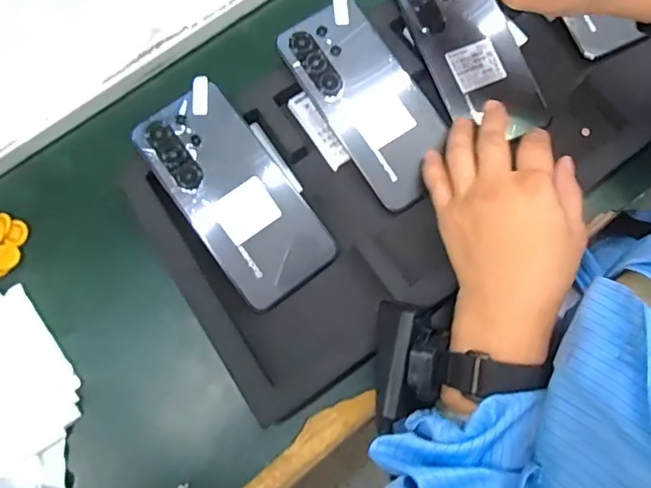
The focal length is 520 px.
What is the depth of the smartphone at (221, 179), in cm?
39.1
